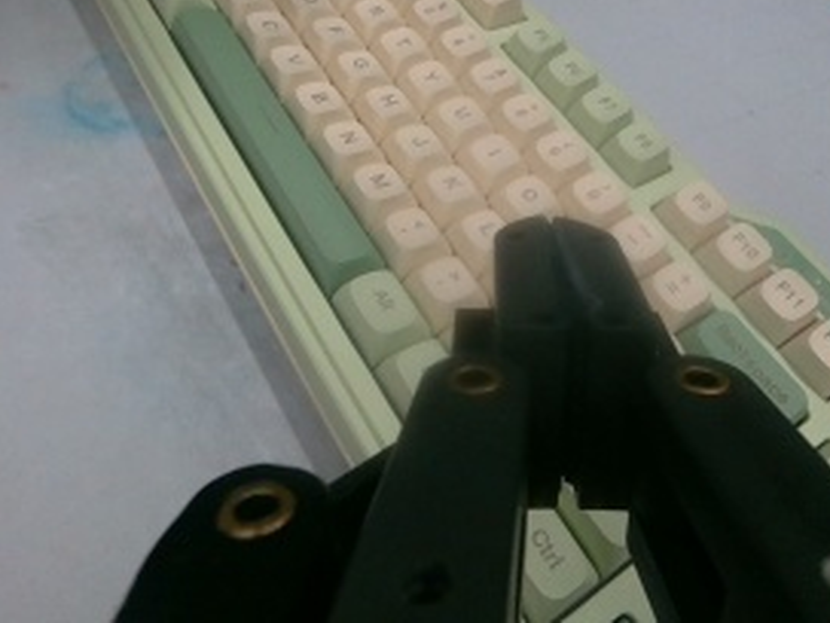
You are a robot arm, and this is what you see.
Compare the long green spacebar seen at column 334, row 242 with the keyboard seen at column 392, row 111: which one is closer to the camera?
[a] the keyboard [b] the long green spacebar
b
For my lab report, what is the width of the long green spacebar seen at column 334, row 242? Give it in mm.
17 millimeters
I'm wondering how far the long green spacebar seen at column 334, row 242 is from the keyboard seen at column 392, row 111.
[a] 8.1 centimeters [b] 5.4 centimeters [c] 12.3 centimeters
b
